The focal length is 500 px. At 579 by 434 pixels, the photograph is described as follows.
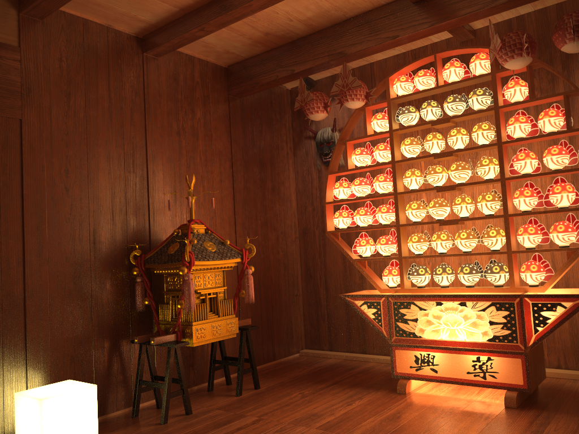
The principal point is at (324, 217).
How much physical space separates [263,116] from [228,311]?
6.36 ft

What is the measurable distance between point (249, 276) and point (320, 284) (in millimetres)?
1330

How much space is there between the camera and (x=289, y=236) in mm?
4637

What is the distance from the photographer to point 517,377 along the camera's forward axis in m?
2.83

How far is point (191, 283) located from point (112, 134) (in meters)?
1.16

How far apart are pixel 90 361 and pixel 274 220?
76.7 inches

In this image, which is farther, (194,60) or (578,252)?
(194,60)

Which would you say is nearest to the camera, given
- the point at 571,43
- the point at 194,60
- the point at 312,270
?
the point at 571,43

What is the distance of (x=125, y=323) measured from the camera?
10.6 feet

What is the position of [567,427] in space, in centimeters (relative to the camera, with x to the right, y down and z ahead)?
(119, 103, 244)

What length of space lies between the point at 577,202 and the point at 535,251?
1.24ft

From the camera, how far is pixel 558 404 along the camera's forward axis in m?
2.79

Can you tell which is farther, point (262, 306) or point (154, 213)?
point (262, 306)

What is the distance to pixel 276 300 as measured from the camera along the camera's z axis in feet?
14.5

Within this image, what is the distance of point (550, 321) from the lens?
2731 millimetres

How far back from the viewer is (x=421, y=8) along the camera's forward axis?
10.3 ft

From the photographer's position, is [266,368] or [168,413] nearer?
[168,413]

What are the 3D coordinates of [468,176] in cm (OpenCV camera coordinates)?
(92, -26, 320)

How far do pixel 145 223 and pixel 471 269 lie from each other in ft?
7.17

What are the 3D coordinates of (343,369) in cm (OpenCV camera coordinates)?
(15, 120, 394)

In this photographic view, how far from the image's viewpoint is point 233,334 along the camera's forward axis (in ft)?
10.9

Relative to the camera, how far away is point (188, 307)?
2.95 m

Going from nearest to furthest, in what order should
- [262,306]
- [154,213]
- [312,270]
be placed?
1. [154,213]
2. [262,306]
3. [312,270]
